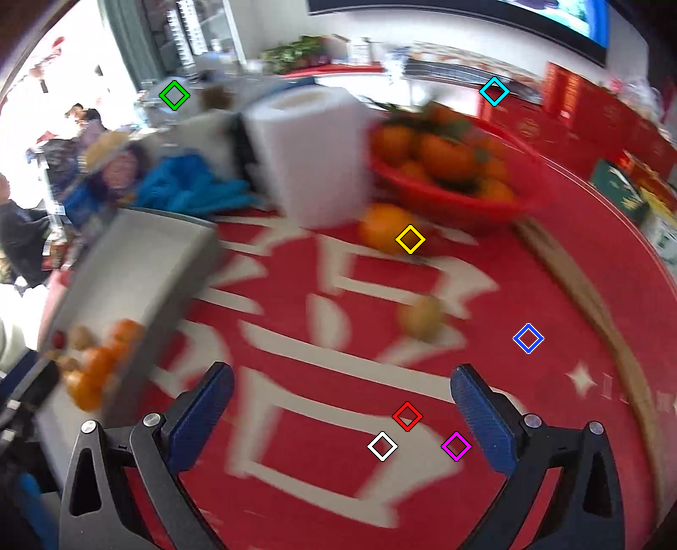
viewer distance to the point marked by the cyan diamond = 83.8 centimetres
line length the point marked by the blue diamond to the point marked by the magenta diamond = 8.4 centimetres
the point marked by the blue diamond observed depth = 13.7 centimetres
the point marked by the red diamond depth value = 12.7 centimetres
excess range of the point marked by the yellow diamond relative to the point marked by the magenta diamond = 5.4 centimetres
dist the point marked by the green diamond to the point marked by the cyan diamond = 138.8 centimetres
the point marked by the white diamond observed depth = 12.0 centimetres
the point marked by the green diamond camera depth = 16.9 centimetres
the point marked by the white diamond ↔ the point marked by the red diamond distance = 2.1 centimetres
